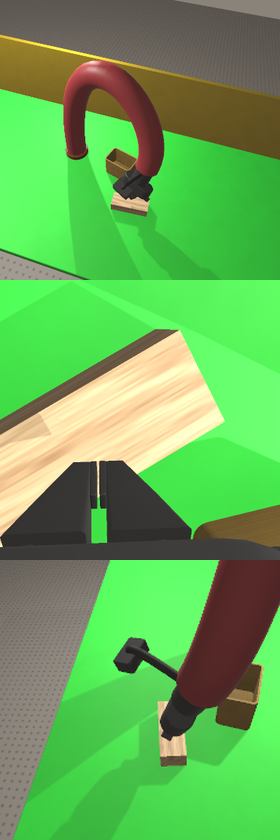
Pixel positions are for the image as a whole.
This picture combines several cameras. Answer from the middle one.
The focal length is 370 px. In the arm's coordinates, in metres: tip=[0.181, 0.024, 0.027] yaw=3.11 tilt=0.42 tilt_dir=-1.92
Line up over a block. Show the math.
Block: at (75, 425)
Going straight down, the gripper lands at: (92, 450)
Gap right in the image ≈ -0.007 m
Gap up in the image ≈ 0.012 m
Image right, in the arm's axes = (cos(yaw), sin(yaw)) = (cos(3.11), sin(3.11)) = (-1.000, 0.032)
Image up, in the arm's axes = (-sin(yaw), cos(yaw)) = (-0.032, -1.000)
Move = gap right × image right + gap up × image up = -0.007 × (-1.000, 0.032) + 0.012 × (-0.032, -1.000) = (0.007, -0.012) m
New position = tip + move = (0.181, 0.024) + (0.007, -0.012) = (0.188, 0.012) m
Length of the move = √(0.007² + (-0.012)²) = 0.014 m
Lined up already (within 0.02 m)? 0.014 < 0.02, so yes
